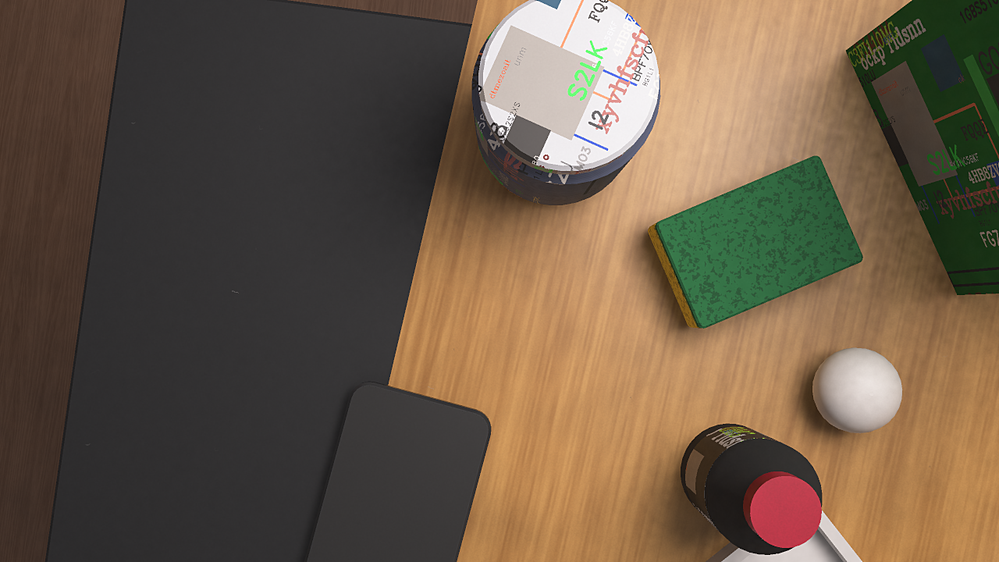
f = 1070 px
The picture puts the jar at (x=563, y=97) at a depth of 0.444 m.
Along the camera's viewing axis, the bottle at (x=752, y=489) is 0.452 m out.
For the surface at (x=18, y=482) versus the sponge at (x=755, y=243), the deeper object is the surface at (x=18, y=482).
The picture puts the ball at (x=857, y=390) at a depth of 0.515 m.
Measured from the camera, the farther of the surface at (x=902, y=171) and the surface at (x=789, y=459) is the surface at (x=902, y=171).
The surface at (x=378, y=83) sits 0.562 m from the camera.
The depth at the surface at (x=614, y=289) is 0.559 m.
